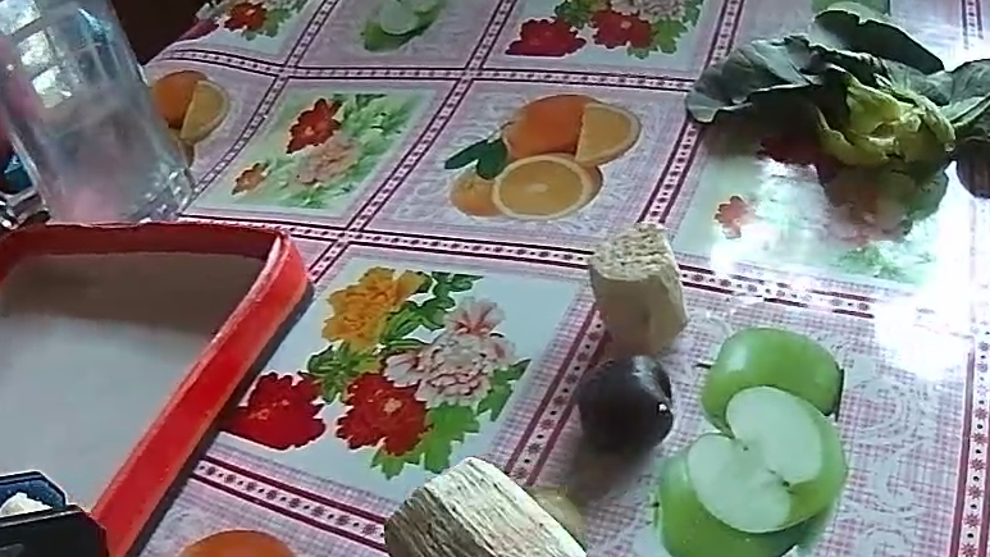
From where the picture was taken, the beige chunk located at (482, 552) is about 4.6 inches away.
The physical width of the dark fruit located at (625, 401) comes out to 1.0 inches.
